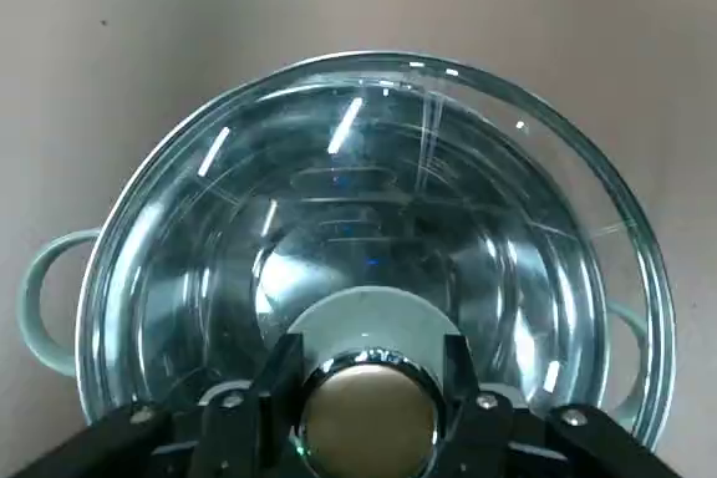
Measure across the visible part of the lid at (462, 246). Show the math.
Actual size ~ 21.7 cm
Opposite edges: (104, 228), (658, 256)
Size in the image = sqrt((658 - 104)**2 + (256 - 228)**2) = 555 px
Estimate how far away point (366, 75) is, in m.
0.199
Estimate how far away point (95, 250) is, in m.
0.186
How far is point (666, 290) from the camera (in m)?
0.189
